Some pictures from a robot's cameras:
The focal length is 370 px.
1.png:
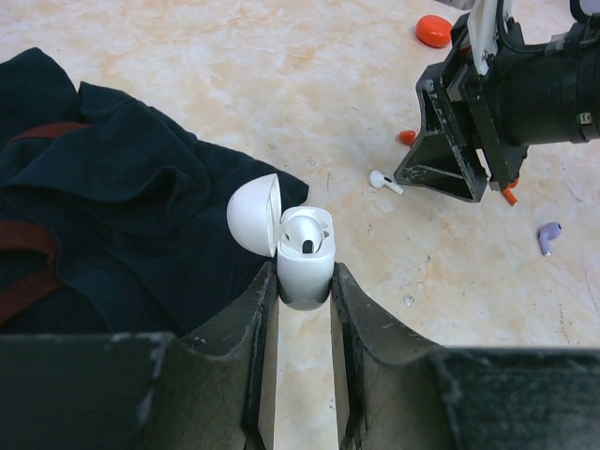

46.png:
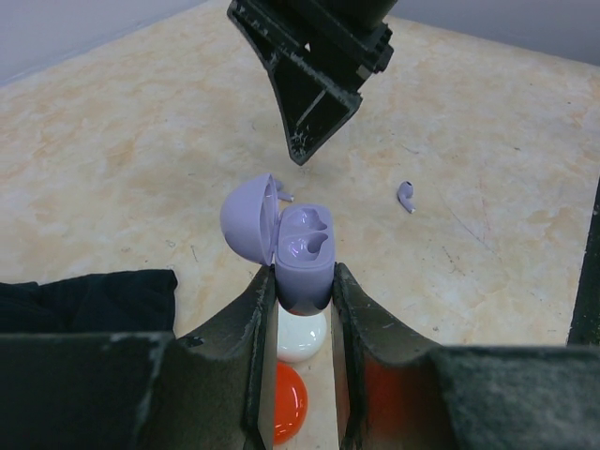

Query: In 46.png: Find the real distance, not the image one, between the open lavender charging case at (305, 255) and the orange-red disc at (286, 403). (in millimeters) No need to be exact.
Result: 141 millimetres
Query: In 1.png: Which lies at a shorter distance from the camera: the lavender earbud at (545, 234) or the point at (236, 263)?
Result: The point at (236, 263)
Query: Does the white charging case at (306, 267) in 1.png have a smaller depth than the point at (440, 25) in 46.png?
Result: Yep
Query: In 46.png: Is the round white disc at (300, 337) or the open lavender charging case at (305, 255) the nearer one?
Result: The open lavender charging case
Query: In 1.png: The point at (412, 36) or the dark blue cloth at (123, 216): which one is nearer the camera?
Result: The dark blue cloth at (123, 216)
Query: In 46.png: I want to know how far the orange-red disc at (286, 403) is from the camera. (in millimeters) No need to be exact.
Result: 222 millimetres
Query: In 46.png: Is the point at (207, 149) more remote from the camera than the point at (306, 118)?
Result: Yep
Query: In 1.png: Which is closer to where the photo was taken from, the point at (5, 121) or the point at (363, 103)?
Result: The point at (5, 121)
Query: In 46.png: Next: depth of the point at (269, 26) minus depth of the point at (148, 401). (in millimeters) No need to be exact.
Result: 185 millimetres
